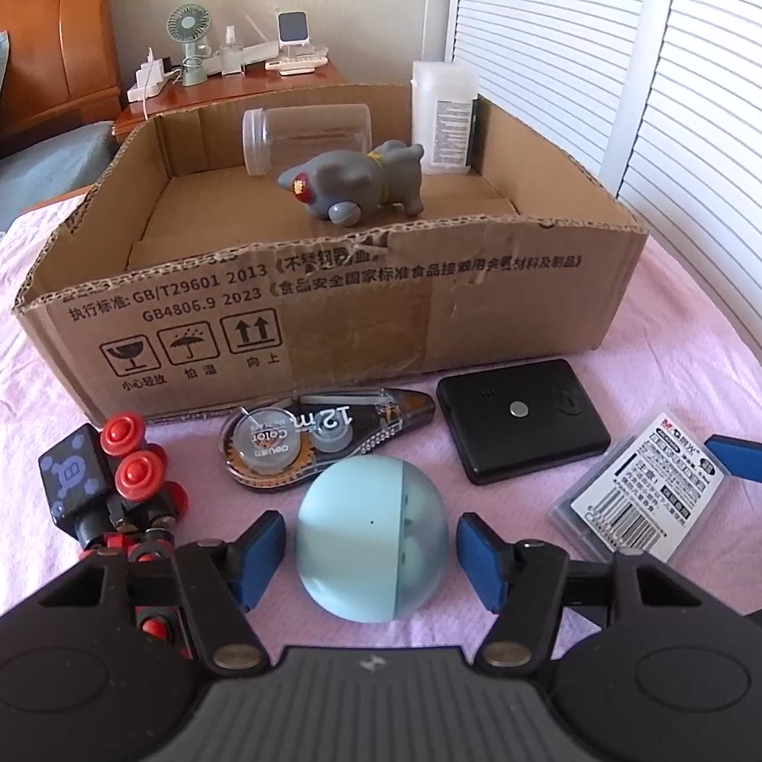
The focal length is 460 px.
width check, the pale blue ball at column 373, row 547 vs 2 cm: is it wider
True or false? True.
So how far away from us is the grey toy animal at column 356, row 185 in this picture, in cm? Around 21.2 cm.
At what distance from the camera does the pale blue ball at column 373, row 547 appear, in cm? Around 13.1 cm.
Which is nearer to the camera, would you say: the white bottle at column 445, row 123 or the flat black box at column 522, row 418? The flat black box.
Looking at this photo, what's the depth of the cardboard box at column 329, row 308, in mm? Around 159 mm.
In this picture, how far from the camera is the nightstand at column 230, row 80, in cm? Around 76.7 cm.
